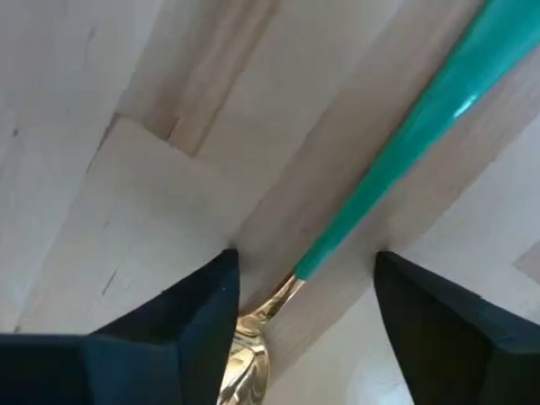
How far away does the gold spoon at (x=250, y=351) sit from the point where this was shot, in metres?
Roughly 0.111 m.
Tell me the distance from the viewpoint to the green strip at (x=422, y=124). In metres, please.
0.080 m.
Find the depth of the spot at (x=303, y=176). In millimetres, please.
Looks like 86 mm.
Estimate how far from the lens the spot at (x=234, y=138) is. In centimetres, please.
I'd estimate 8.2 cm.
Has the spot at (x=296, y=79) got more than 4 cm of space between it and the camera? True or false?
true
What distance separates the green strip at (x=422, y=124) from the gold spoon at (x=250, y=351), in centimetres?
Straight line: 8.1 cm.
